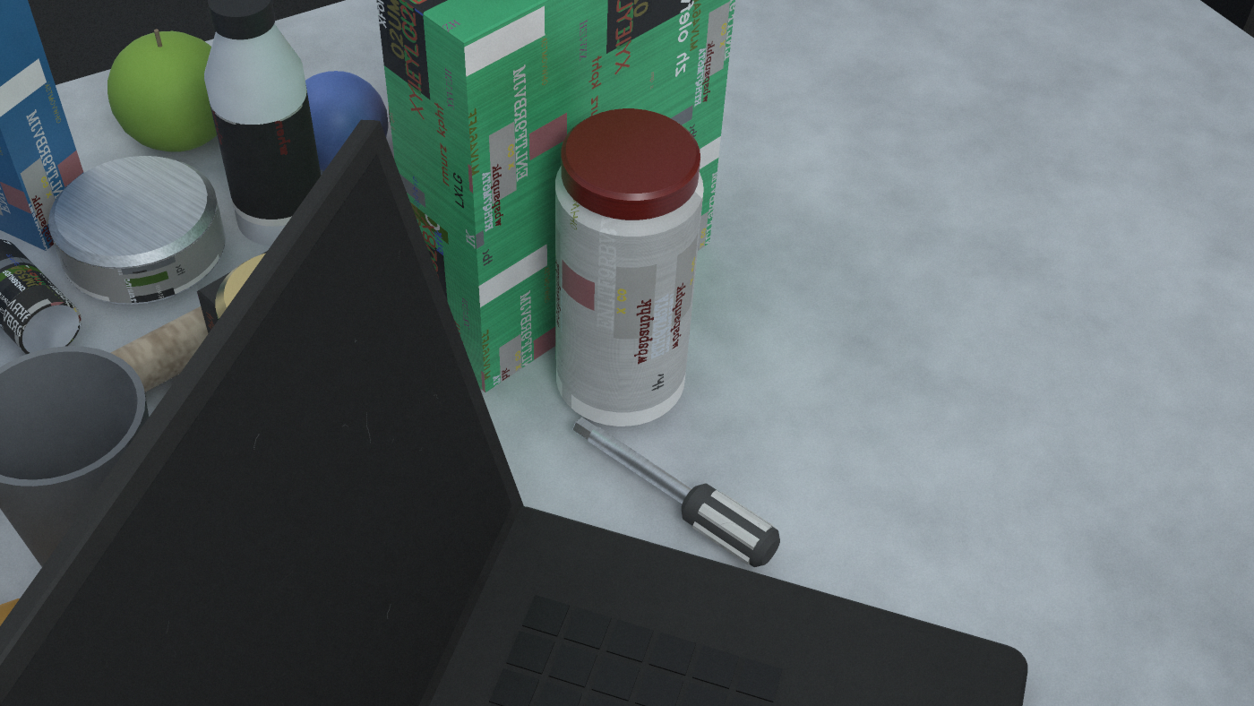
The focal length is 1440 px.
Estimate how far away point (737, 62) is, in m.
0.907
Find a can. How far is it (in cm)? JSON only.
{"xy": [137, 229], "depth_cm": 73.8}
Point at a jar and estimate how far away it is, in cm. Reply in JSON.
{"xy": [625, 264], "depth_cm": 61.8}
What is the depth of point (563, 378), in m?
0.699
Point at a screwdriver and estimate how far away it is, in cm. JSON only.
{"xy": [697, 503], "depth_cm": 65.5}
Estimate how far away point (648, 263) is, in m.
0.619
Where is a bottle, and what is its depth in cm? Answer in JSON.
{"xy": [260, 116], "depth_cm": 71.8}
